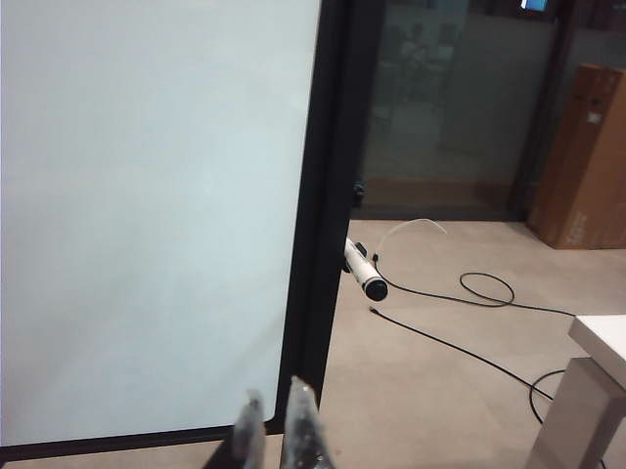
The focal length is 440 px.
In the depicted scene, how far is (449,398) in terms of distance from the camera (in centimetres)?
138.5

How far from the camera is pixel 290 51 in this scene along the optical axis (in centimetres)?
27.2

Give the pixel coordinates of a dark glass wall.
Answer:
(440,98)

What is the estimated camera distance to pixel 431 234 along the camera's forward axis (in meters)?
2.565

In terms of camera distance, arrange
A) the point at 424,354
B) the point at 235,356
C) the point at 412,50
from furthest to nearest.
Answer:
the point at 412,50 > the point at 424,354 > the point at 235,356

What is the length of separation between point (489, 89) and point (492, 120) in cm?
17.7

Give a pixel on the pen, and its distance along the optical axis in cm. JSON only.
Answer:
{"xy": [362, 273], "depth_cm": 30.1}

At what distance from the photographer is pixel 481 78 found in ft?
7.738

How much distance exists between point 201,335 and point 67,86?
19.4 centimetres

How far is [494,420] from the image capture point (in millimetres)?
1327

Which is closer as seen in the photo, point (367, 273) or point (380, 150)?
point (367, 273)

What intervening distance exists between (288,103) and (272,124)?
17 millimetres

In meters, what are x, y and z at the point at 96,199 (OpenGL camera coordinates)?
(-0.141, 0.021, -0.283)

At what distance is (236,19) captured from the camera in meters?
0.258

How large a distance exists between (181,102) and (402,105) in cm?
220.2

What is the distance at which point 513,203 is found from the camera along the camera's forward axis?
2.734m

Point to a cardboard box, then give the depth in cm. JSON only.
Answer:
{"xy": [587, 147], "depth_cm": 237.1}

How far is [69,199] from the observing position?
28.0 centimetres

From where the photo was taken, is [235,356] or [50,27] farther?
[235,356]

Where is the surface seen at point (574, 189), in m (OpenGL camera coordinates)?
(1.406, 0.242, -2.456)
